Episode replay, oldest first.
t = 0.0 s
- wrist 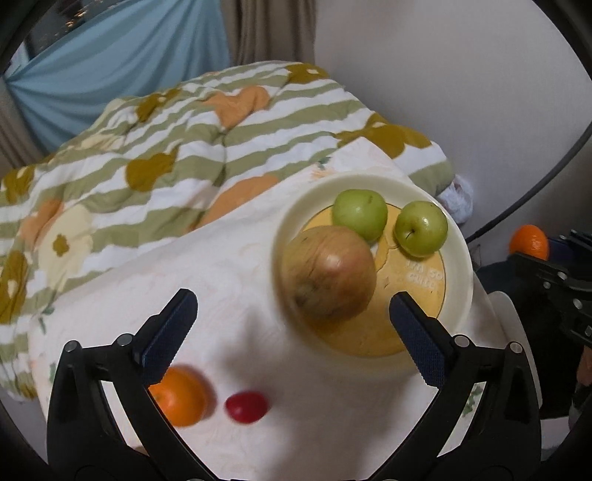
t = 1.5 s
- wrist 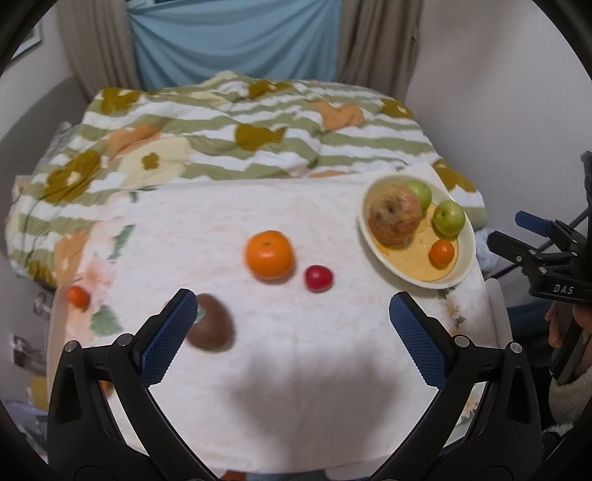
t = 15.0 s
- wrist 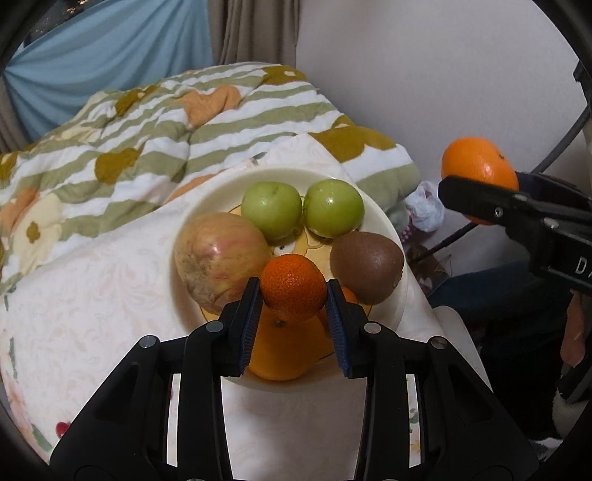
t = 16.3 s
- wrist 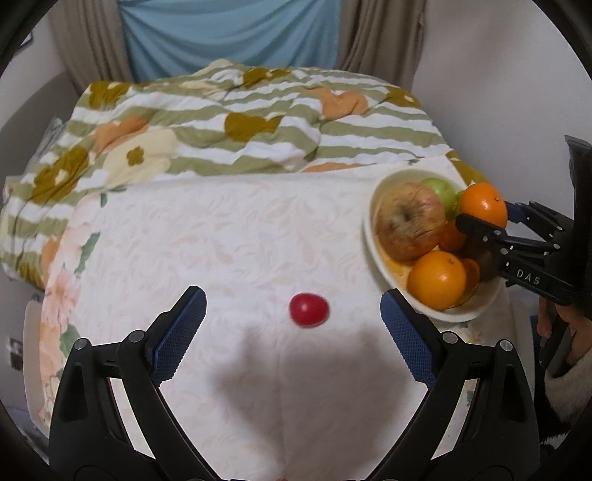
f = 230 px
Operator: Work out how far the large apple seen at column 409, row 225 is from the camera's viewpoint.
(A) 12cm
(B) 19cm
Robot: B
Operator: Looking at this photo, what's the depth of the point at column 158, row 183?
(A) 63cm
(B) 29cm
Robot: B
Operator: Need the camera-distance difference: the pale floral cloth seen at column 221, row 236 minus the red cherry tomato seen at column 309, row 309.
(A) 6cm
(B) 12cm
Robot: A
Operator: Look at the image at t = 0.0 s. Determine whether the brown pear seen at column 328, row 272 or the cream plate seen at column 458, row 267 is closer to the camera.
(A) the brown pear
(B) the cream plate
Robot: A
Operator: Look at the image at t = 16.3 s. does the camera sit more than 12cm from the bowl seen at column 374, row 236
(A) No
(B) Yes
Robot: B
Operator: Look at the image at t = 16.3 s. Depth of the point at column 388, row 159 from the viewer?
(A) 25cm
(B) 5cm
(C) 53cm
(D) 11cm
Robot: C
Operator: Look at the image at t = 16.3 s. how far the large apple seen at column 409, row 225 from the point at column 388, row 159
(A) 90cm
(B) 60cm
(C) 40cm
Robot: C
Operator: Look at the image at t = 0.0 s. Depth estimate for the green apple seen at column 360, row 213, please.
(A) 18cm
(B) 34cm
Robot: A
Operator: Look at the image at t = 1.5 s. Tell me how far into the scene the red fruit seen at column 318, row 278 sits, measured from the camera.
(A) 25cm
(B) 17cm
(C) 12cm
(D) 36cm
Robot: A
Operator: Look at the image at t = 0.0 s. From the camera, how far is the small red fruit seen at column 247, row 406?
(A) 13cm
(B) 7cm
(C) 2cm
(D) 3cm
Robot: A
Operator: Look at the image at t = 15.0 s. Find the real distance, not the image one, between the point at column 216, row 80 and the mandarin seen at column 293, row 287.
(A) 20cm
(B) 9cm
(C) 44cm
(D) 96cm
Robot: D
